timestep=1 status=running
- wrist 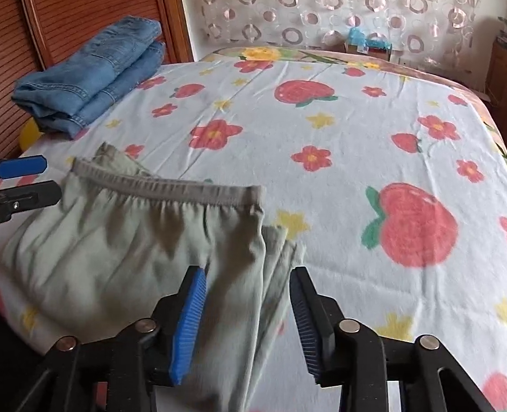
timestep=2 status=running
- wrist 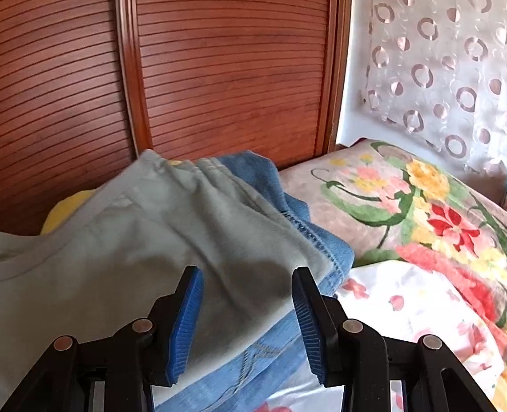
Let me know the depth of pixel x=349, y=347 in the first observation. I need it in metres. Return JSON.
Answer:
{"answer_m": 0.070}
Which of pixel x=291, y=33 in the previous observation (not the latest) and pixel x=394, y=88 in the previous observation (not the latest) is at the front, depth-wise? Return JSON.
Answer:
{"answer": "pixel x=394, y=88 in the previous observation (not the latest)"}
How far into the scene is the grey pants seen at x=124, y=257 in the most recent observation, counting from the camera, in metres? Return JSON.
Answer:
{"answer_m": 0.164}
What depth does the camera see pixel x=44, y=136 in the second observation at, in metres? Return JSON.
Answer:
{"answer_m": 0.560}
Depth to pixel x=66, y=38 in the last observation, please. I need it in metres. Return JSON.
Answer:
{"answer_m": 0.471}
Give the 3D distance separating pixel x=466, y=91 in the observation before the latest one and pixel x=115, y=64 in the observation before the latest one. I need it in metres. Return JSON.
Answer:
{"answer_m": 1.535}
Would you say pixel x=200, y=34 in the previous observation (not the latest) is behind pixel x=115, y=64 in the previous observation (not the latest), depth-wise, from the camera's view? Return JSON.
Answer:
{"answer": true}
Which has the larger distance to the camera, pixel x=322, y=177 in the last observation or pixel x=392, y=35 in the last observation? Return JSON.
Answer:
{"answer": "pixel x=392, y=35 in the last observation"}
